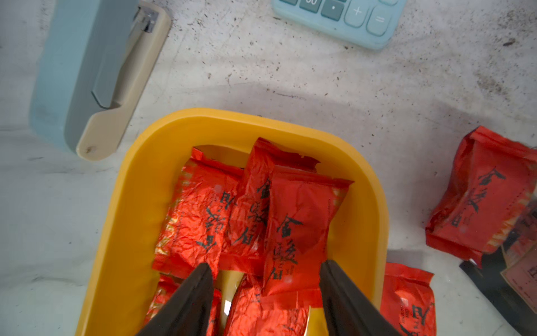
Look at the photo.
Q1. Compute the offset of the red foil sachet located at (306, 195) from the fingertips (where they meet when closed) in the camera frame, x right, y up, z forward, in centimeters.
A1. (2.7, 3.2, 2.9)

